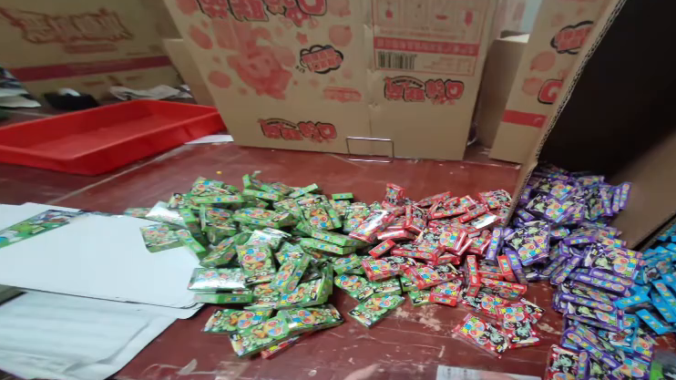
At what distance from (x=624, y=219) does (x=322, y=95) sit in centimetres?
87.4

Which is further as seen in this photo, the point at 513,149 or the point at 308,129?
the point at 308,129

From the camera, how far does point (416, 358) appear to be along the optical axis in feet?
1.132

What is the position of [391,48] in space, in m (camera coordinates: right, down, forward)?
(0.147, -0.445, 0.812)

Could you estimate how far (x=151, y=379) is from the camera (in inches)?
16.42

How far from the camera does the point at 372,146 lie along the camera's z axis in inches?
39.83

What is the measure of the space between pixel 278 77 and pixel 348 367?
0.932 meters

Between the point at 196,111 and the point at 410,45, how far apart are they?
871mm

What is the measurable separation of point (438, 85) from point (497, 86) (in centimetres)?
22.2

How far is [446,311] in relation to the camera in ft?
1.339

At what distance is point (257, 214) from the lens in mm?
589

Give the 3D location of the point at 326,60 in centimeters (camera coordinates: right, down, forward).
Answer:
(-0.4, -41.6, 88.0)

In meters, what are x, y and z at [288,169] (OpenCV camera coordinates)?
(-0.128, -0.071, 0.997)

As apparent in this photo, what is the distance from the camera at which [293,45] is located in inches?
34.76

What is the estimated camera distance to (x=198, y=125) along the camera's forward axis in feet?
4.113

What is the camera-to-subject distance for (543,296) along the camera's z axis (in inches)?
15.73

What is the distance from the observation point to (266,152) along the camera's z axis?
1.137 m

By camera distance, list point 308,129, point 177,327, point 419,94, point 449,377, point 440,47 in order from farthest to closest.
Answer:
point 308,129
point 419,94
point 440,47
point 177,327
point 449,377

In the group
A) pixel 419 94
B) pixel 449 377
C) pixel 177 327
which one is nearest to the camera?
pixel 449 377

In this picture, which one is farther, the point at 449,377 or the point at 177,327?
the point at 177,327

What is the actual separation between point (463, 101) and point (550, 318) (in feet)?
2.534

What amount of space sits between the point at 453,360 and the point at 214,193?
24.45 inches
